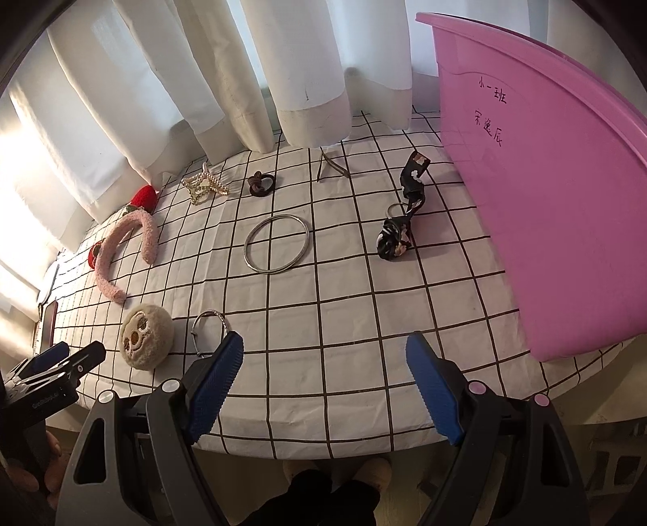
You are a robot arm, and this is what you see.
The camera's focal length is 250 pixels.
camera proximity the spot at 220,249 vs the spot at 493,365: spot at 493,365
distance from camera to the spot at 219,288 (cm): 23.9
depth of the spot at 238,183 (cm): 31.4
